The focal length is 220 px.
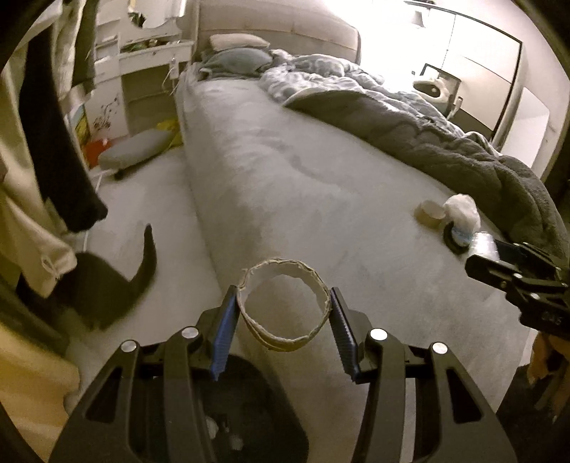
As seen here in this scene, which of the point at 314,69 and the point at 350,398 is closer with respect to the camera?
the point at 350,398

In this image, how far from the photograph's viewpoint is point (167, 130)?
113.7 centimetres

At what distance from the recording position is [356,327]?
0.08 meters

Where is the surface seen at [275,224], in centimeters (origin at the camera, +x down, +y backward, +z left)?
(-1.3, -25.5, 0.8)

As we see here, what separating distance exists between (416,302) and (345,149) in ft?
1.00

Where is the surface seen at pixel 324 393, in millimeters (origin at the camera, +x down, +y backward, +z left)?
(144, -161, -38)

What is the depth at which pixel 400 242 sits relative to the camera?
234 millimetres

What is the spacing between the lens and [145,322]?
1.664 feet

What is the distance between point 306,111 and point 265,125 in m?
0.15

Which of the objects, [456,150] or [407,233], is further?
[456,150]

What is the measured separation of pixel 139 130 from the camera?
121.3 centimetres

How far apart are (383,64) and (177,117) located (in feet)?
6.73

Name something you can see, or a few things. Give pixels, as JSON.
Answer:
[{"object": "frayed cardboard ring", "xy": [284, 306]}]

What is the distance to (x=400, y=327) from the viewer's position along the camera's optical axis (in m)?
0.17

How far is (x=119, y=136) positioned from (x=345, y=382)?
5.524 ft

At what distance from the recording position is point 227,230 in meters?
0.35

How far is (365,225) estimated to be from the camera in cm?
24.6
